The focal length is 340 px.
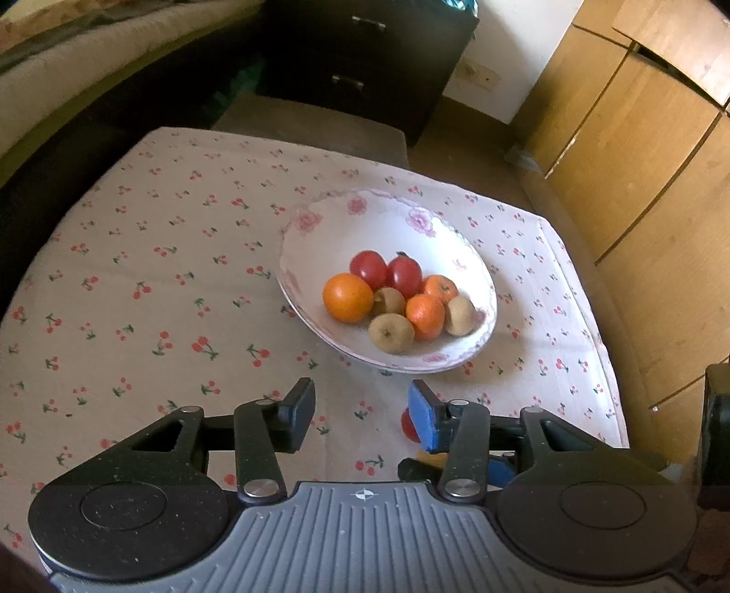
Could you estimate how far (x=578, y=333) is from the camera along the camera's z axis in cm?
33.2

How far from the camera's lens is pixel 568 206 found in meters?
0.915

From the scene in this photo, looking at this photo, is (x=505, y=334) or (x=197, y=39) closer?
(x=505, y=334)

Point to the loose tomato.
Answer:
(407,427)

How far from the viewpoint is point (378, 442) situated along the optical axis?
215 millimetres

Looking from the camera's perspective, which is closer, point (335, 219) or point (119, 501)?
point (119, 501)

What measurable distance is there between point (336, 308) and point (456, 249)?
146 millimetres

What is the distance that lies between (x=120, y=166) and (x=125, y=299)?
185mm

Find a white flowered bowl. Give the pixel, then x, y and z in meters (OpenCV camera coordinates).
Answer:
[388, 205], at (0.024, -0.100, 0.322)

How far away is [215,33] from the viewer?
0.456m

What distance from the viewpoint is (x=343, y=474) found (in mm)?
196

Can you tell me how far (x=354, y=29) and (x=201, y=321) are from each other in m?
0.924

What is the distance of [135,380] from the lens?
0.180 m

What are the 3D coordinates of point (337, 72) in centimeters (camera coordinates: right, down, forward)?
(-7.5, -68.7, 82.1)

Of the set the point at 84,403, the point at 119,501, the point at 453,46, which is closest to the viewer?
the point at 119,501

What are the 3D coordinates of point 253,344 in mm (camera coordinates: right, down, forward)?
(-76, 25, 226)

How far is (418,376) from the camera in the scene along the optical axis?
0.832 ft

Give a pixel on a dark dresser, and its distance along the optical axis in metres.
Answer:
(365, 59), 0.789 metres

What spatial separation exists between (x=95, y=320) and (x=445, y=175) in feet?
3.417

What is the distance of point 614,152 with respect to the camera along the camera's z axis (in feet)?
2.322
